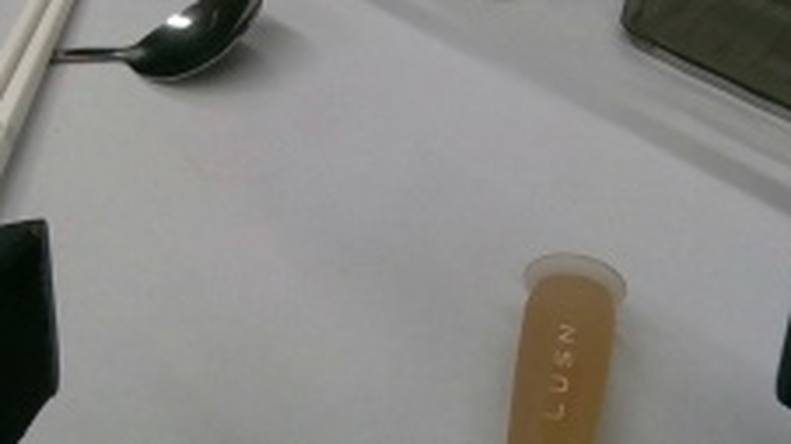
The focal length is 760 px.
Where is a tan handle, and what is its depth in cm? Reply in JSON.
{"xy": [568, 323], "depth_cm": 14.8}
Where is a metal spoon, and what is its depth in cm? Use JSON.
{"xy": [194, 40], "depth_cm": 22.9}
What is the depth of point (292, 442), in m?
0.153
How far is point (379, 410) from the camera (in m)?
0.155
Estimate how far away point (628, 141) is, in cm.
19.9
